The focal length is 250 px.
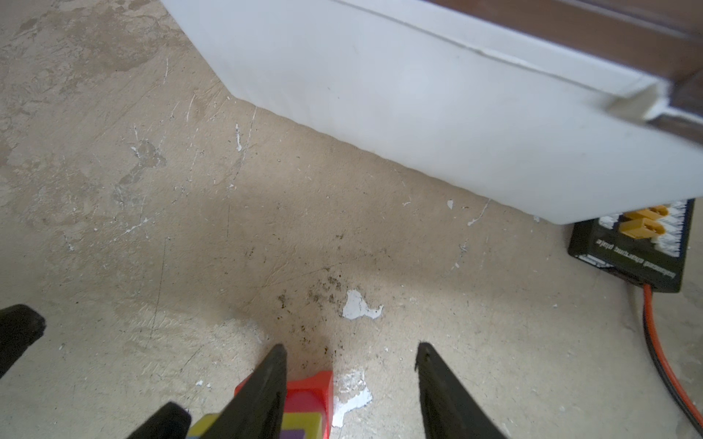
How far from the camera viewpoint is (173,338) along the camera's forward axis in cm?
19.1

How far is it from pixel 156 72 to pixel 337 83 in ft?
0.711

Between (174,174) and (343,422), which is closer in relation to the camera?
(343,422)

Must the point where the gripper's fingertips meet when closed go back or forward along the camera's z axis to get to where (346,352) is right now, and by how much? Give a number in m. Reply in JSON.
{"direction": "forward", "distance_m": 0.092}

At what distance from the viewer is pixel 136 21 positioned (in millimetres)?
255

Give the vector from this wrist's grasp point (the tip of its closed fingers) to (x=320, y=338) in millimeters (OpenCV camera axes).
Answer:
(-22, 36, 95)

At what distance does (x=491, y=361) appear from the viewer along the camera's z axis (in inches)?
7.23

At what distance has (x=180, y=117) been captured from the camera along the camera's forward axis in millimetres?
231

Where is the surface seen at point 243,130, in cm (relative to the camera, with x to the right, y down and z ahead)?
(-9.9, -7.5, 22.7)

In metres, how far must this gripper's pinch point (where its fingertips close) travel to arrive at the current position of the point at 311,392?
0.083

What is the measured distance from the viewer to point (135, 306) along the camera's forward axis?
0.644ft

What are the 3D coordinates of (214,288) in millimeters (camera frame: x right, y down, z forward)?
(-109, 53, 198)

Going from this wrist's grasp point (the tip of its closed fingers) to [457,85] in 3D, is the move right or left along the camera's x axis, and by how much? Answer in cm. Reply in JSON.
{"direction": "right", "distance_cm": 4.8}

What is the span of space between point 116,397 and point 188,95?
0.793ft

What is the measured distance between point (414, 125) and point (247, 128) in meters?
0.157

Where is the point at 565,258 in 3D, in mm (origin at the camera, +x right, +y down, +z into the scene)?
(173, 31, 198)

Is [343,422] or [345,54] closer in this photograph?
[345,54]

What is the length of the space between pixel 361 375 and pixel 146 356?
0.165m

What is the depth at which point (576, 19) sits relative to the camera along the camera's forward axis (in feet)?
0.241

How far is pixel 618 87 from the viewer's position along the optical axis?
0.081m

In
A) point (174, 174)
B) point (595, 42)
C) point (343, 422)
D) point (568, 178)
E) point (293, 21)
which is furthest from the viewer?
point (174, 174)

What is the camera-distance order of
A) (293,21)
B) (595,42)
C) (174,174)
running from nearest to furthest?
1. (595,42)
2. (293,21)
3. (174,174)

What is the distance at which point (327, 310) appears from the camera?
0.634 ft

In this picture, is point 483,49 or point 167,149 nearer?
point 483,49

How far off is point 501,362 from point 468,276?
61 mm

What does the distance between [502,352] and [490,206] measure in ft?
0.350

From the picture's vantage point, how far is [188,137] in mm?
226
